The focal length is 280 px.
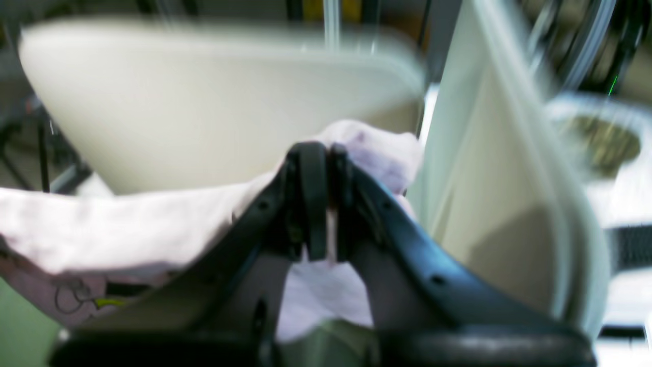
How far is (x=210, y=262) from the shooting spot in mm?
64

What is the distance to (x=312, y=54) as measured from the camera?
0.392 metres

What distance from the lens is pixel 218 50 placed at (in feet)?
1.368

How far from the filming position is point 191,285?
0.057m

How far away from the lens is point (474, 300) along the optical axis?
0.175 feet

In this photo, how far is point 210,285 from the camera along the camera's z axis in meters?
0.057

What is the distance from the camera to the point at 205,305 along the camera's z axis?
5.2cm

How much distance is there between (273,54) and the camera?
39.7 centimetres

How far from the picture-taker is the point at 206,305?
52mm
